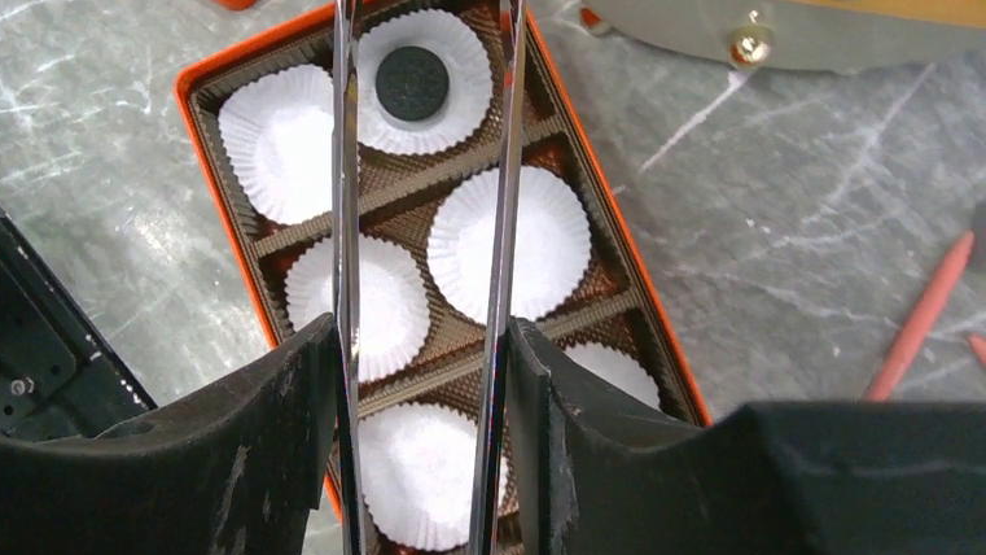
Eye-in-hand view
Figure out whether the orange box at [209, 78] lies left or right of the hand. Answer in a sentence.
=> Horizontally, the orange box at [209, 78] is offset from the gripper to the left.
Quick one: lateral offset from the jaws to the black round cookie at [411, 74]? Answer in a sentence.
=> The side-to-side move that centers the gripper on the black round cookie at [411, 74] is 17 mm left.
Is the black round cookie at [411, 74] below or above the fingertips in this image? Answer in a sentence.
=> In the image, the black round cookie at [411, 74] is above the fingertips.
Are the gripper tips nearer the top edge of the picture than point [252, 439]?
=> Yes.
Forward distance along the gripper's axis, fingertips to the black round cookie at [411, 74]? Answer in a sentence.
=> Along the gripper's pointing direction, the black round cookie at [411, 74] lies ahead of the fingertips by 228 mm.
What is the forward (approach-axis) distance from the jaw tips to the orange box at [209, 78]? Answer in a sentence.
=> To be level with the orange box at [209, 78], the gripper must still advance 203 mm.
